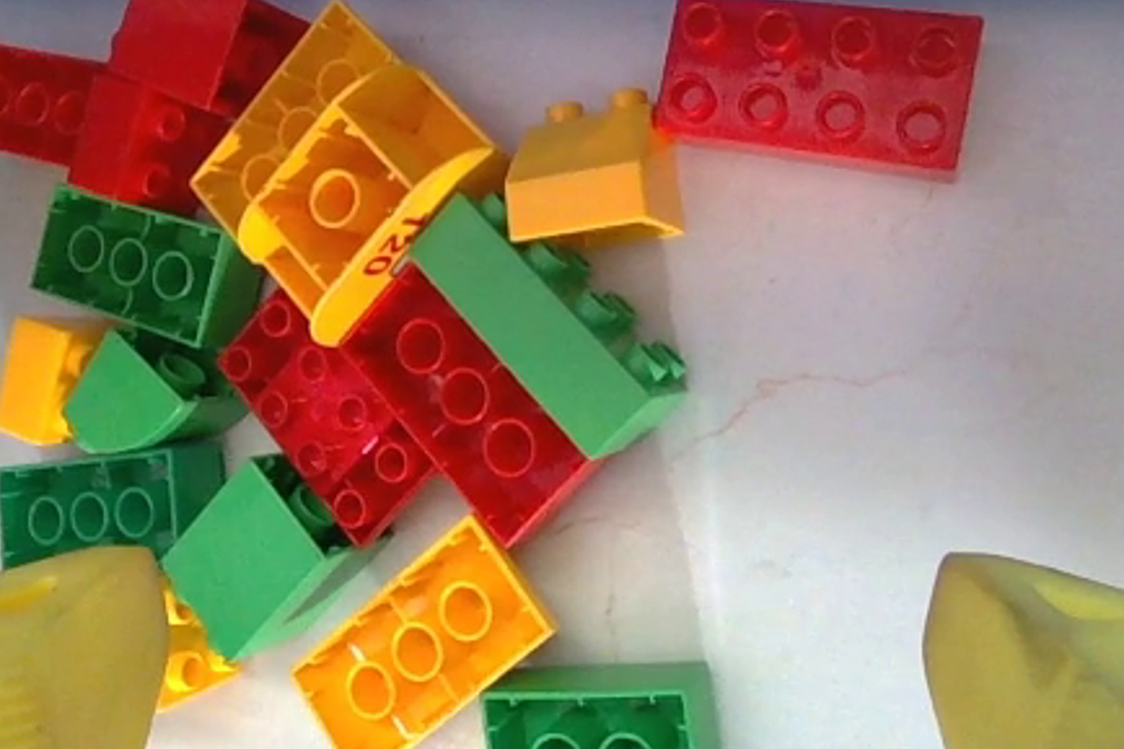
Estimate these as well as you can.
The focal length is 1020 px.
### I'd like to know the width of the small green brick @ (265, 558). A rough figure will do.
4 cm

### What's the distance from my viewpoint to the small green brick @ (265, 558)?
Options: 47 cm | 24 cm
24 cm

